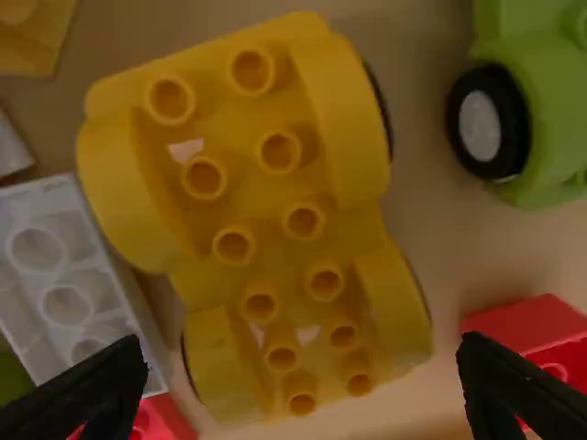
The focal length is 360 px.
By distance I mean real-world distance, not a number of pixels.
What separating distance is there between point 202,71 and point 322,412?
11.4cm

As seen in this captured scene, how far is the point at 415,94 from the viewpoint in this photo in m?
0.095

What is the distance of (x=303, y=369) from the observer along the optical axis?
0.307ft

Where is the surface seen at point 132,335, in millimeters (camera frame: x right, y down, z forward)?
(-43, 28, 91)

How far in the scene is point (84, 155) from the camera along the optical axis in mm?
63

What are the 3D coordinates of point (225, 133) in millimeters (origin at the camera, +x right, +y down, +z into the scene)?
(-15, -18, 71)

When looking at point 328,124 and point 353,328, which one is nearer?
point 328,124

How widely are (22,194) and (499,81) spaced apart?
11.2 cm

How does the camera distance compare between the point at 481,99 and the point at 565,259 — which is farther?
the point at 565,259

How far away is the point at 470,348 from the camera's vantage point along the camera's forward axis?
3.51 inches

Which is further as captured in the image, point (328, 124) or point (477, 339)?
point (477, 339)

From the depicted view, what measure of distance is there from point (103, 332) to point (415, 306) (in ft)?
0.265

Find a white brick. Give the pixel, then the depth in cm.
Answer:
(70, 274), 8.9 cm

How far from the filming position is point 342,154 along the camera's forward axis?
0.218 feet

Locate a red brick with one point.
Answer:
[532,325]

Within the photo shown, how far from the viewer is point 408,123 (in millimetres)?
97

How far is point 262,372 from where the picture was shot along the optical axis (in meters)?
0.091

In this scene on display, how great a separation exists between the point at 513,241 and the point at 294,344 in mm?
77

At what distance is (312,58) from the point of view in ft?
0.211
